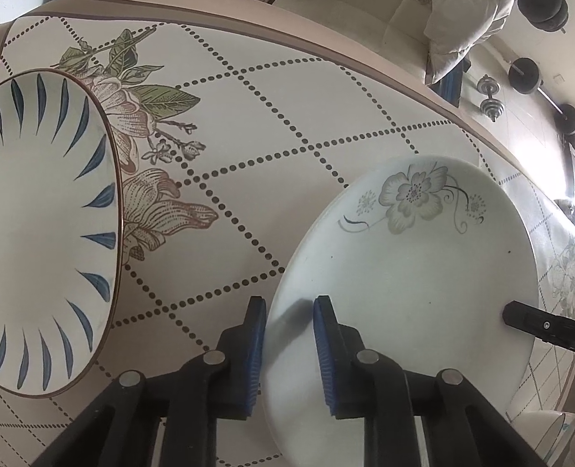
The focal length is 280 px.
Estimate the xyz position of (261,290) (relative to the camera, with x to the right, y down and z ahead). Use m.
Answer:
(-0.013, 0.028, 0.137)

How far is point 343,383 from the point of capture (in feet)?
0.22

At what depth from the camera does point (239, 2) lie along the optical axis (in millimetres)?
141

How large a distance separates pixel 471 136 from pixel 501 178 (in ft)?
0.15

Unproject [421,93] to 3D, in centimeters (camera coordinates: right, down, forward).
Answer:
(10.1, -10.5, 17.2)

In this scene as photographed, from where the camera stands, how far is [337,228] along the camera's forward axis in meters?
0.12

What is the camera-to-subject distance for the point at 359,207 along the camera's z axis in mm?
128

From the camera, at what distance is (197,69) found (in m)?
0.13

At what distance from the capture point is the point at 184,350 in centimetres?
12.7

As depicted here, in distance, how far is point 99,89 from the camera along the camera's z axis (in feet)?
0.39

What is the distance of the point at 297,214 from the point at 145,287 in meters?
0.09

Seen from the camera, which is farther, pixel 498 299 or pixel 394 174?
pixel 498 299

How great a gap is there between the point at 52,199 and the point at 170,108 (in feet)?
0.27

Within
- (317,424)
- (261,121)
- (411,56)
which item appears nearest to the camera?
(317,424)

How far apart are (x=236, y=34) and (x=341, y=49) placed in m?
0.07

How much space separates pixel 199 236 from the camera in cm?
13.1

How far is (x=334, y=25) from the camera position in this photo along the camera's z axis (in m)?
0.49

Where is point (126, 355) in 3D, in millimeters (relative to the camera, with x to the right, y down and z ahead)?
(-85, 65, 119)

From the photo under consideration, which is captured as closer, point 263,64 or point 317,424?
point 317,424

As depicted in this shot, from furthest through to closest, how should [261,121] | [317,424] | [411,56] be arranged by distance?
[411,56] → [261,121] → [317,424]

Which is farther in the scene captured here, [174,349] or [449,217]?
[449,217]

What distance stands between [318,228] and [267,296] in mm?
45

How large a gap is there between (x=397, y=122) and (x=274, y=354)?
0.500 ft
